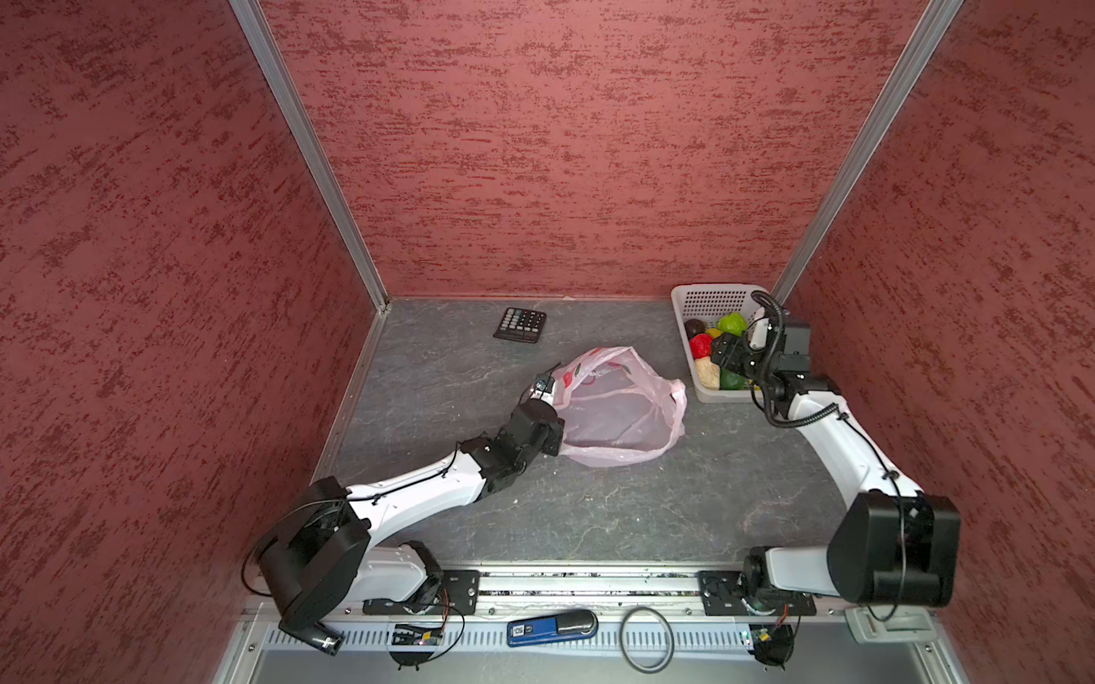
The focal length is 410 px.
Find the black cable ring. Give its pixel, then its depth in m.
(672, 639), 0.704 m
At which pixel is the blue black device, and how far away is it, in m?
(574, 625), 0.671 m
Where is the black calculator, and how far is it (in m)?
(523, 324), 1.153 m
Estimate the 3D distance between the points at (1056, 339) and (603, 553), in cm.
76.3
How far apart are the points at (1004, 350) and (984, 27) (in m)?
0.527
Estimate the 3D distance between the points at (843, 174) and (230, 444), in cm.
135.8
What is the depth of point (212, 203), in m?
0.668
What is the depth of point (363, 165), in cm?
94.9
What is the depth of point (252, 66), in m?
0.761
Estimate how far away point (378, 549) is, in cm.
56.1
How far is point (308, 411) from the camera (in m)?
0.924
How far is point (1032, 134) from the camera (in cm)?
59.6
